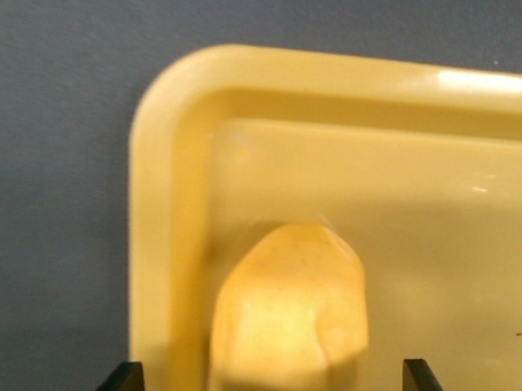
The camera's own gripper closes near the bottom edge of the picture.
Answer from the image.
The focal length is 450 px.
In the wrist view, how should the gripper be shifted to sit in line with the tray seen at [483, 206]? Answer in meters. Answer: 0.092 to the right / 0.065 up
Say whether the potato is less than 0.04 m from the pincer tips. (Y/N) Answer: Y
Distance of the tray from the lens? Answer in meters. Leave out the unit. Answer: 0.200
